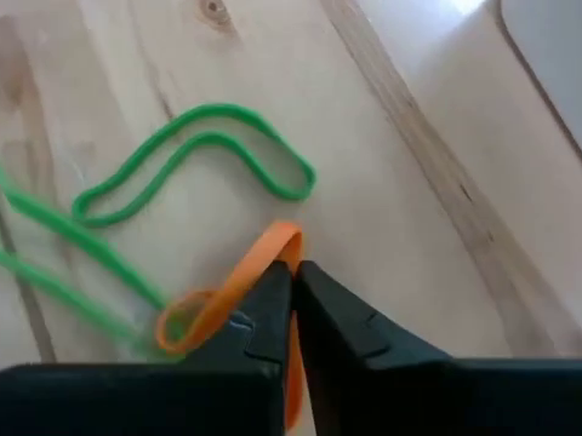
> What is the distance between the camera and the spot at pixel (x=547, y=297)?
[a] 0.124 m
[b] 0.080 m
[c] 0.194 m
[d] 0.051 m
a
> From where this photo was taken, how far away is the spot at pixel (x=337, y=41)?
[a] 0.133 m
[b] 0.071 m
a
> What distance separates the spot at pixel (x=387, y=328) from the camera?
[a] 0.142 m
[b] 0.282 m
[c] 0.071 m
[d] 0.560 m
c
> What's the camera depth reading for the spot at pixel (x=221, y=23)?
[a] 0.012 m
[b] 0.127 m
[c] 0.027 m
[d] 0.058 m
b
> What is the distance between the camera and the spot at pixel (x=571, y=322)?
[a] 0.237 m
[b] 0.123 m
b
